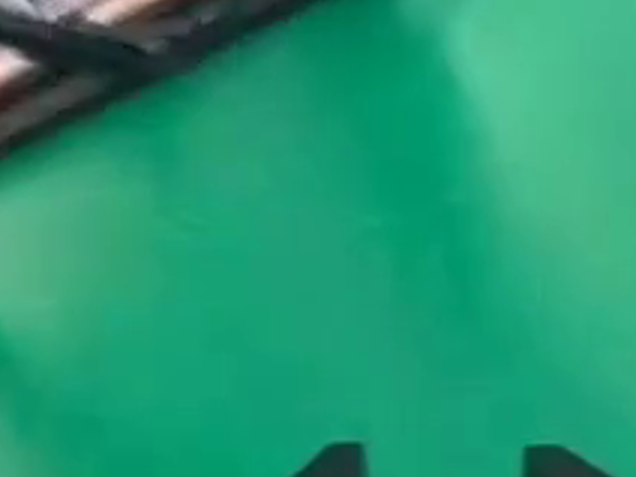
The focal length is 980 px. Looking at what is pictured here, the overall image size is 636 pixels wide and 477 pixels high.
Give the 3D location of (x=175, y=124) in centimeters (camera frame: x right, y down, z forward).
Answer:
(-8.7, -6.9, 61.6)

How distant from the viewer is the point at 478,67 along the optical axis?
1.752 feet

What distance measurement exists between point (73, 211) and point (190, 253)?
0.362ft

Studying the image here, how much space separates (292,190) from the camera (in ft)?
1.726

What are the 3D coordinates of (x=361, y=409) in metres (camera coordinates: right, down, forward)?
(0.018, 0.072, 0.405)

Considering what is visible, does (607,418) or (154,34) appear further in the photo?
(154,34)

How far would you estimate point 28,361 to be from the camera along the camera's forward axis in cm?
51.6

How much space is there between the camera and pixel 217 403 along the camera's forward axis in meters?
0.441

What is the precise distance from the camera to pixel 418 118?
0.526 m

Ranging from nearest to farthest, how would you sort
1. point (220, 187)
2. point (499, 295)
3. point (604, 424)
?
point (604, 424) → point (499, 295) → point (220, 187)

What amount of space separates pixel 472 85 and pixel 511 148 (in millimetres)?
60

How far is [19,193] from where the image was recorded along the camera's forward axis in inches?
24.96

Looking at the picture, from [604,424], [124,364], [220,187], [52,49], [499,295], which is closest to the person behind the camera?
[604,424]

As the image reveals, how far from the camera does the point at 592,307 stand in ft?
1.295

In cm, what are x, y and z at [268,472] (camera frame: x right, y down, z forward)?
(-2.0, 9.8, 40.2)

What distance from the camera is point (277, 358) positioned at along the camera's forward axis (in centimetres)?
44.5

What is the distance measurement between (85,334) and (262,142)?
0.486 ft

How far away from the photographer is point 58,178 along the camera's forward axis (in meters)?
0.627

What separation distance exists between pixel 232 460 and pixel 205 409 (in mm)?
35

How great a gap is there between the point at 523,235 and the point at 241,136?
0.204 m

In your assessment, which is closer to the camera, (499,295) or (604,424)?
(604,424)

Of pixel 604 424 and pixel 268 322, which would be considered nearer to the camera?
pixel 604 424

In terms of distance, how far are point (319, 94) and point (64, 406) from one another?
0.229 m
